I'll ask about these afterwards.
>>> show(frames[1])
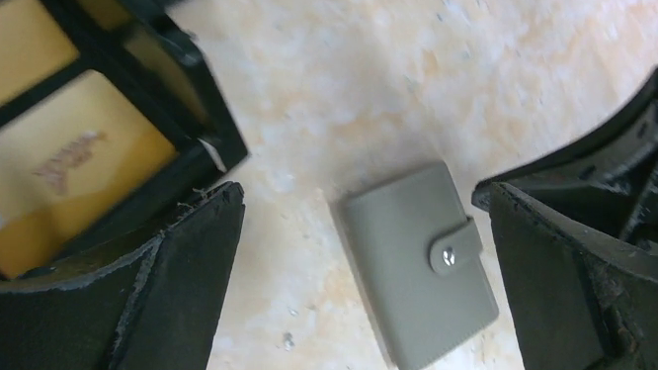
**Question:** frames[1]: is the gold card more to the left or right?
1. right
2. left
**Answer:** 2. left

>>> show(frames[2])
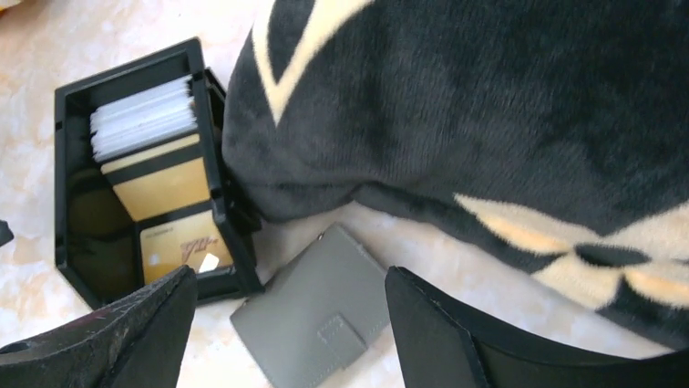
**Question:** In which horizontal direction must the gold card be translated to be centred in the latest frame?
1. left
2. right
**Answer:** 2. right

